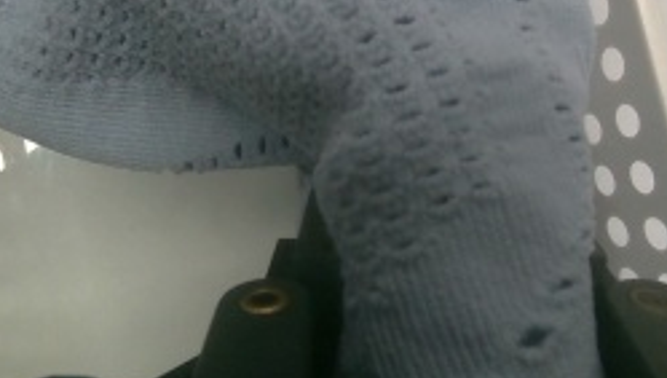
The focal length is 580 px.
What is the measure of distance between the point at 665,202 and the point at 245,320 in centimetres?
11.6

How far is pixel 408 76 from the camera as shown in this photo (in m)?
0.071

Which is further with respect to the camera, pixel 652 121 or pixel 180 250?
pixel 180 250

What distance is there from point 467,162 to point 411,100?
0.010 meters

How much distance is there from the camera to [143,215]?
7.59 inches

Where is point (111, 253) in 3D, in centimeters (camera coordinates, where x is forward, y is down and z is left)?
(19.2, 2.1, 7.1)

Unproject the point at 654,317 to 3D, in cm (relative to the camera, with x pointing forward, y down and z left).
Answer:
(6.9, 1.6, -3.9)

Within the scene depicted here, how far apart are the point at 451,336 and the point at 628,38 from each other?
0.341ft

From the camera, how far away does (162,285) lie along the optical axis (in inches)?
7.61

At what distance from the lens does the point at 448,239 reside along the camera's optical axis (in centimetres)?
7.0

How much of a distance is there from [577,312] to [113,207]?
0.518ft

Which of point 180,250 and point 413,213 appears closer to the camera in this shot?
point 413,213

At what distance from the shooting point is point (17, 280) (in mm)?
188

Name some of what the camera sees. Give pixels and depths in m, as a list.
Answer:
- cloth (446, 296): 0.069 m
- basket wall (630, 121): 0.143 m

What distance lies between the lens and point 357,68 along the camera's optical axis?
0.072 meters

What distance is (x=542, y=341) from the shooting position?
0.223 feet

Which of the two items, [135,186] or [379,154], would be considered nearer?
[379,154]

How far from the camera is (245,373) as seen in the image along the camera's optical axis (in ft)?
0.204
